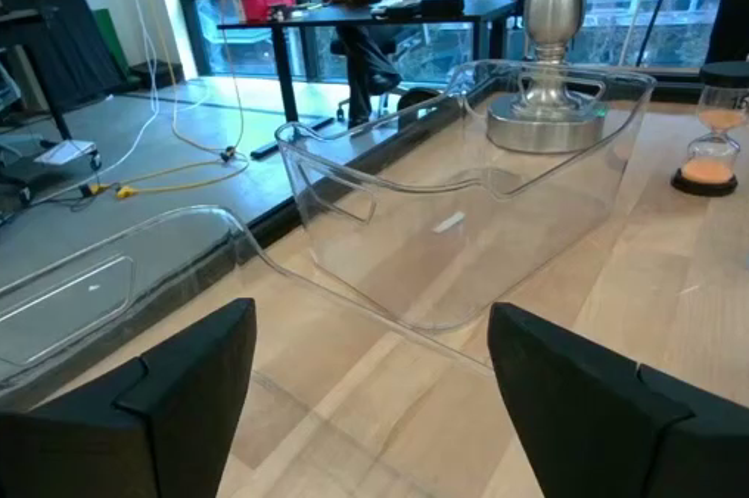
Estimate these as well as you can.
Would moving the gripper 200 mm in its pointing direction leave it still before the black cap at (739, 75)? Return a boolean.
True

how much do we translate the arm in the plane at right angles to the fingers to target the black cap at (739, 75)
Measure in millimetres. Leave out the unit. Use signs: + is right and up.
[+300, +49]

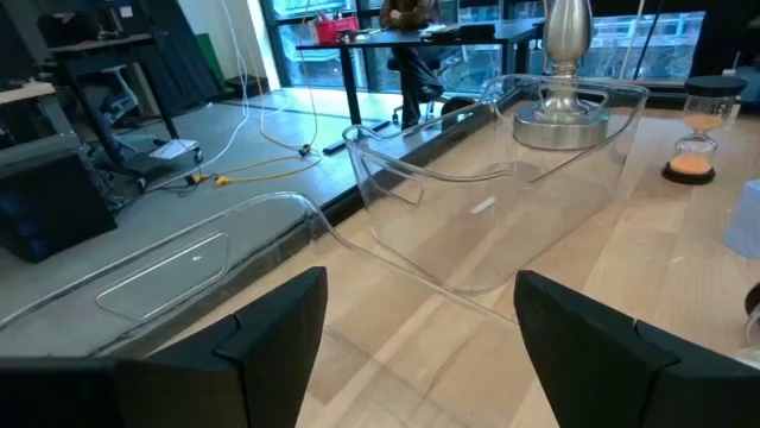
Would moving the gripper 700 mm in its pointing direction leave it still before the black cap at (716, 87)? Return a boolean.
False

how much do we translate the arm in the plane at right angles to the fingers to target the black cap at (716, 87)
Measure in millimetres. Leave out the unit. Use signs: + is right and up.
[+300, +49]

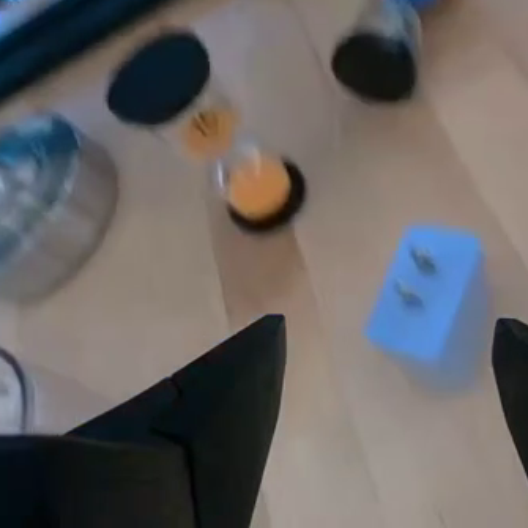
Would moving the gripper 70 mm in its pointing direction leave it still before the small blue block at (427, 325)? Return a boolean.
False

